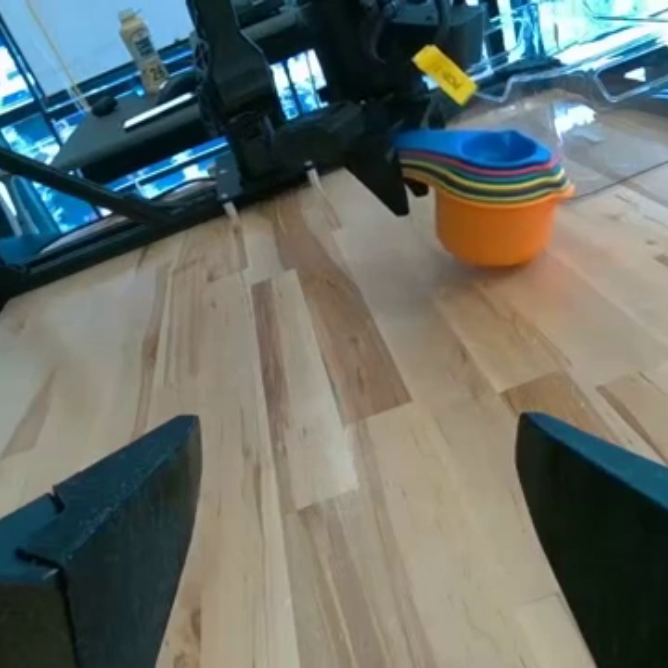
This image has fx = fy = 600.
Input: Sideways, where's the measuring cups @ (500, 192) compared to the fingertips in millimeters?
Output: Right: 111 mm
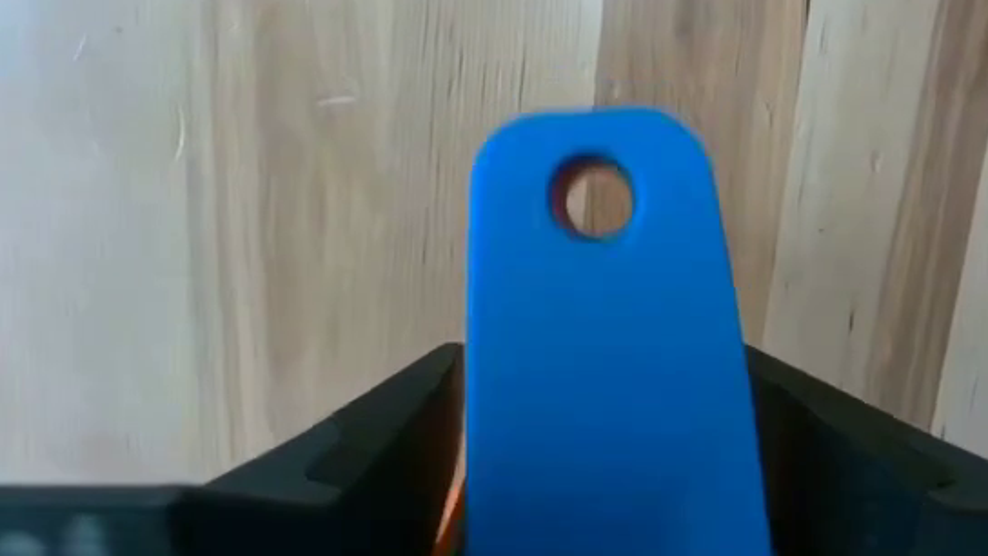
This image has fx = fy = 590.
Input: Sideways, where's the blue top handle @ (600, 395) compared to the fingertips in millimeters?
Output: Left: 4 mm
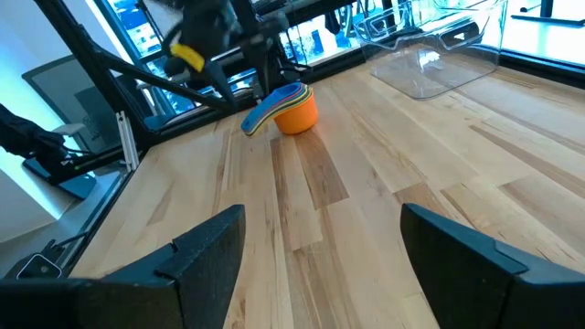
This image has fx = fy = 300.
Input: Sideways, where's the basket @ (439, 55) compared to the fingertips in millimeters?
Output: Right: 207 mm
